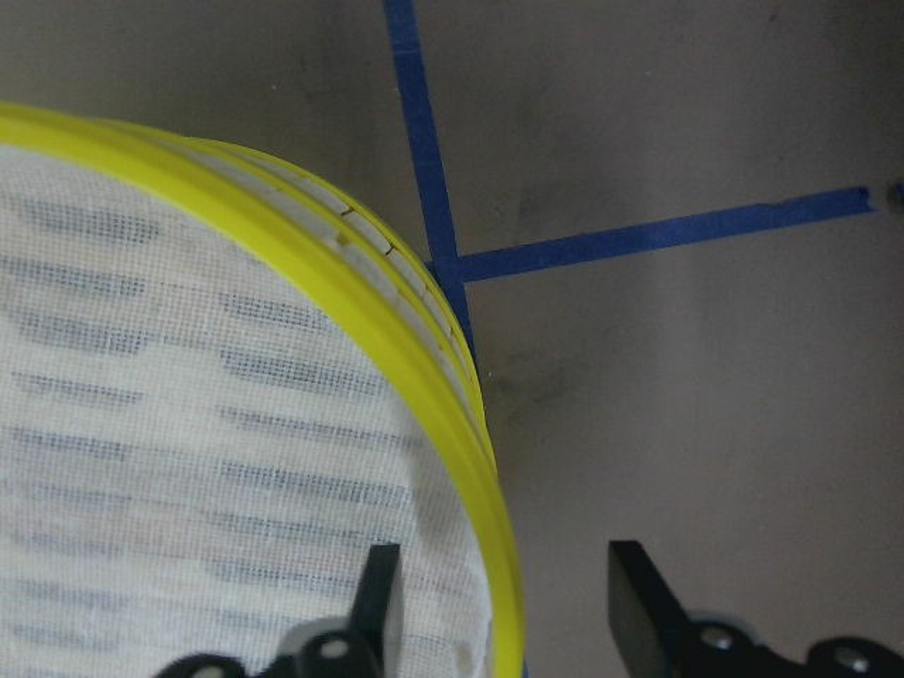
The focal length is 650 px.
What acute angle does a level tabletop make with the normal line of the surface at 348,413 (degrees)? 83
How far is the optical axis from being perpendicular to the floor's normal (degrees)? 76
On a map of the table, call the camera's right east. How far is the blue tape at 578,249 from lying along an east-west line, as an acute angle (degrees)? 10
